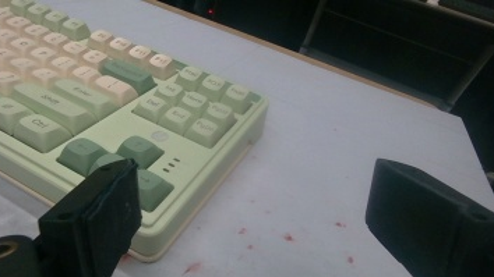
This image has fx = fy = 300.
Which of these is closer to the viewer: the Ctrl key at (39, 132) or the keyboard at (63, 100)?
The Ctrl key
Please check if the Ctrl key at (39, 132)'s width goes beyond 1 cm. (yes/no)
Yes
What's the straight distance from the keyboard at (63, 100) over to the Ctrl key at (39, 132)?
3.2 cm
